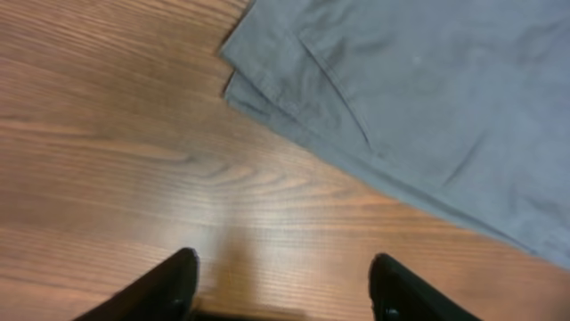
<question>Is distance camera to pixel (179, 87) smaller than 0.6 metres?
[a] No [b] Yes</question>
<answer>b</answer>
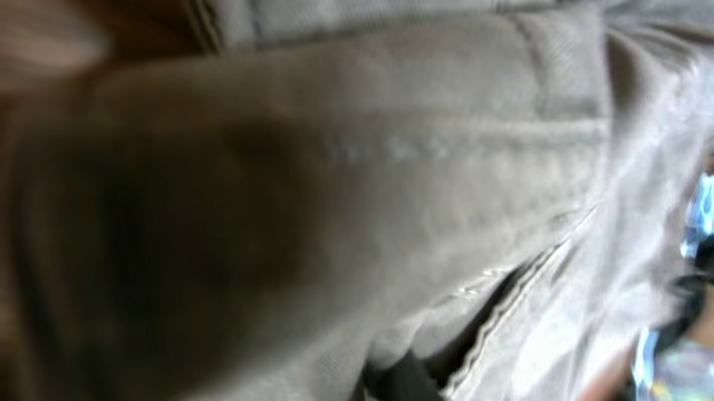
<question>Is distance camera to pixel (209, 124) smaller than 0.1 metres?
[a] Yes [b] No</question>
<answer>a</answer>
